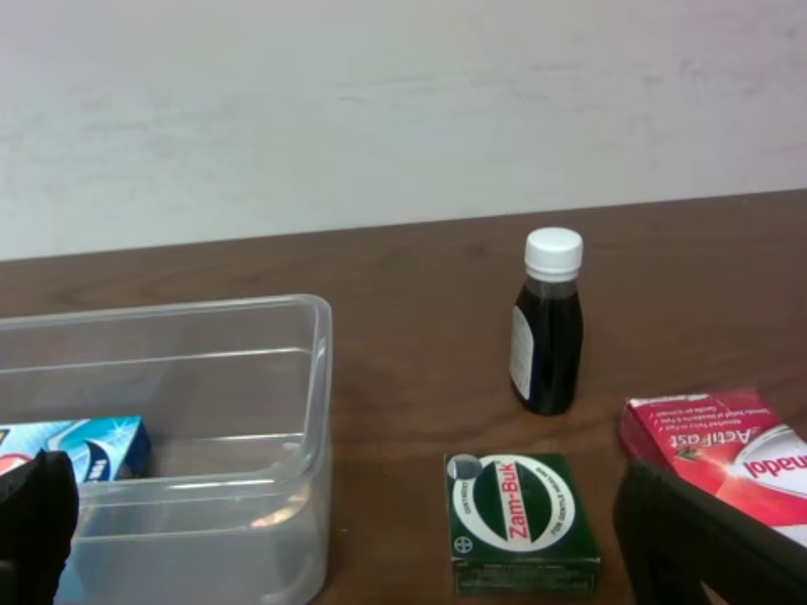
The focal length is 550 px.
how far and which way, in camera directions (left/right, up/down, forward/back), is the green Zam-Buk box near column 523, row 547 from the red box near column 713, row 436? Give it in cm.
10.4 centimeters left, then 4.1 centimeters down, then 2.9 centimeters back
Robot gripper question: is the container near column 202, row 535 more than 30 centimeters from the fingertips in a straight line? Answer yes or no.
no
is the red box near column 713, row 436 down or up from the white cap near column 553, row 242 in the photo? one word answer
down
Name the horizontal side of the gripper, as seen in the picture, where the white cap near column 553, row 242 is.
right
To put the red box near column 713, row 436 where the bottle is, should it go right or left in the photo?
left
